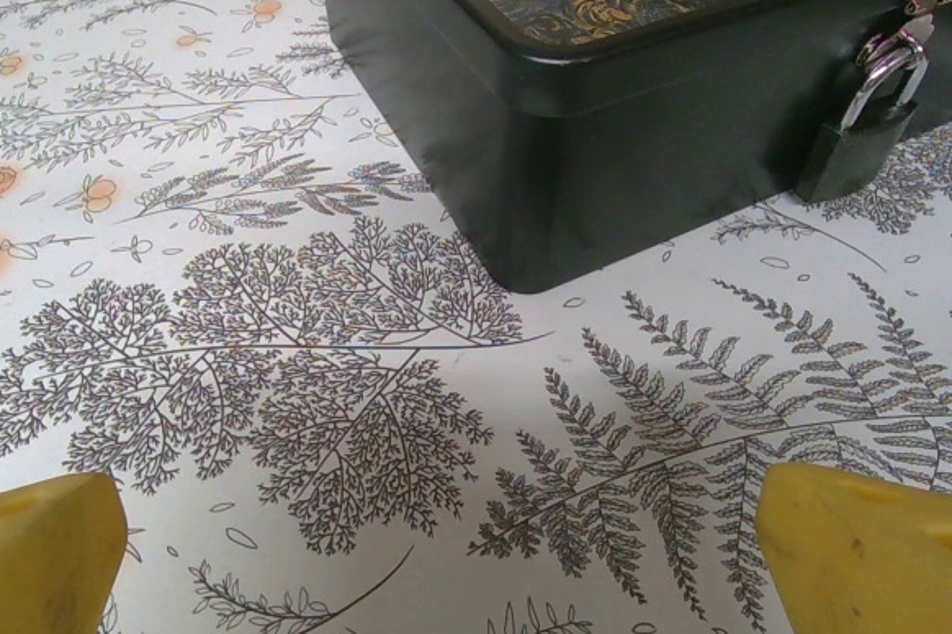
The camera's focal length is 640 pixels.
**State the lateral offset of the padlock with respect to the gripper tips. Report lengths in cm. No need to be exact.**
right by 13cm

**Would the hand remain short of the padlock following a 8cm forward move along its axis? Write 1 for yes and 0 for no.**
1

